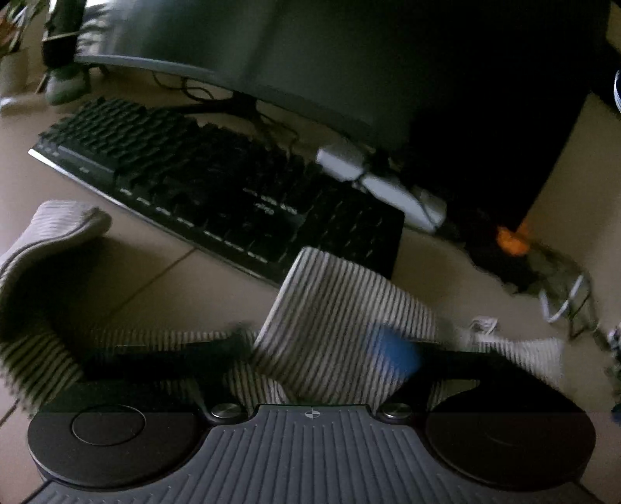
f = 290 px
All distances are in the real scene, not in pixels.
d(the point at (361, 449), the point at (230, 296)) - 16.5cm
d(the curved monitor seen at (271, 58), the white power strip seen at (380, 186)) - 19.5cm
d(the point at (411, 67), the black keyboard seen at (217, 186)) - 19.6cm
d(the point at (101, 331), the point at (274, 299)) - 12.6cm
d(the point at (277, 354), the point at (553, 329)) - 39.1cm
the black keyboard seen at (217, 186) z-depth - 22.4cm
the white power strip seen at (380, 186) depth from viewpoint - 34.1cm
